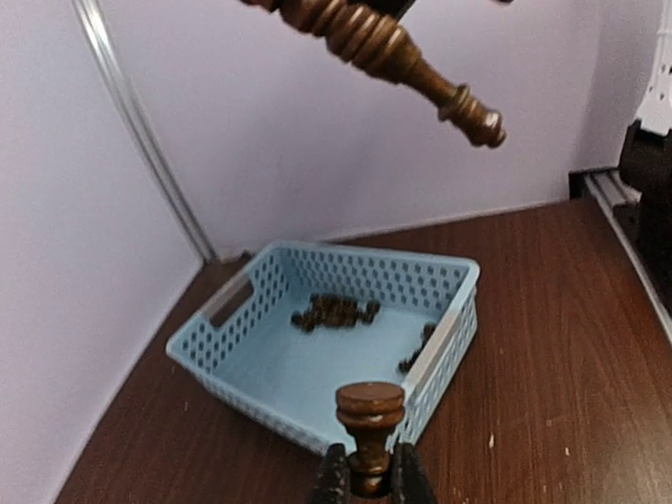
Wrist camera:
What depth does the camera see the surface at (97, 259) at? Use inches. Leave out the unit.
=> 22.9
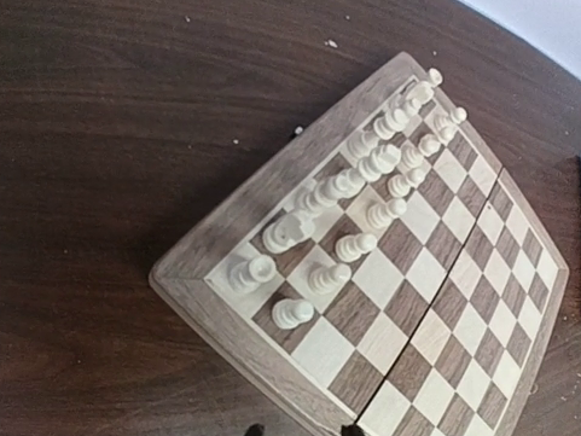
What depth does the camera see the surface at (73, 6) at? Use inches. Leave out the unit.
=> 9.6
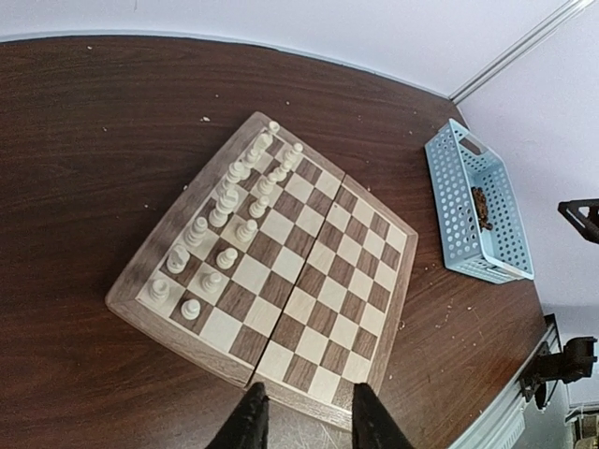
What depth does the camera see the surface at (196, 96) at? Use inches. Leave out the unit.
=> 14.6
